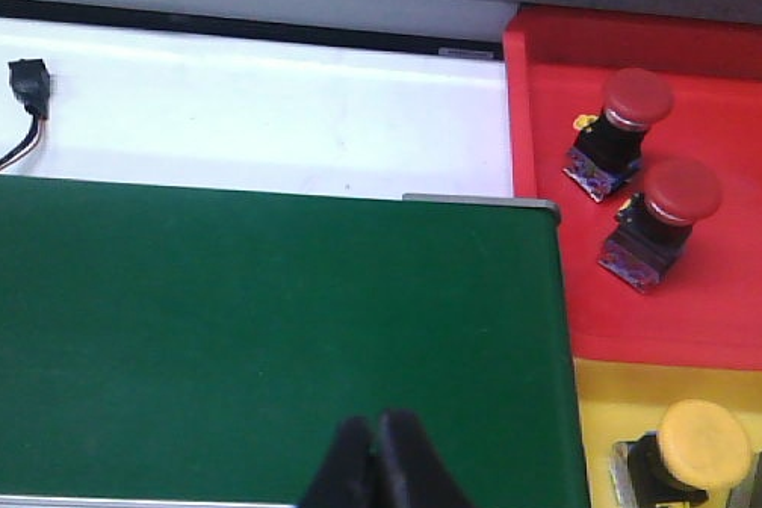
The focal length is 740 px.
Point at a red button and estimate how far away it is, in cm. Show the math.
Pixel: (638, 94)
Opposite edges: (610, 77), (665, 114)
Size in the image = √((665 − 610)² + (114 − 77)²) = 66 px
Actual size ≈ 3.5 cm
Depth = focal length × actual size / size in the image = 740 × 3.5 / 66 = 39.2 cm
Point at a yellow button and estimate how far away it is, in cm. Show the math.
Pixel: (705, 446)
Opposite edges: (659, 444), (750, 444)
Size in the image = 750 − 659 = 91 px
Actual size ≈ 3.6 cm
Depth = focal length × actual size / size in the image = 740 × 3.6 / 91 = 29.3 cm
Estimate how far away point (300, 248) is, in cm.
34.4
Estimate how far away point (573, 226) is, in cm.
44.1
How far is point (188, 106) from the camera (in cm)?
46.9
